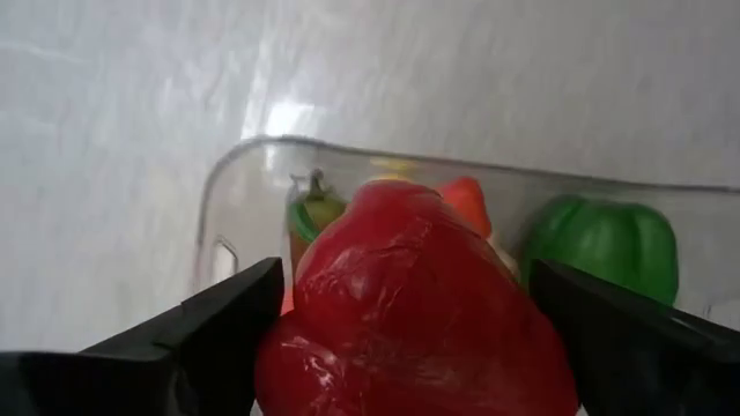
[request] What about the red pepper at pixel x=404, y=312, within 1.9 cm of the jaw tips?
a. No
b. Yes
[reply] a
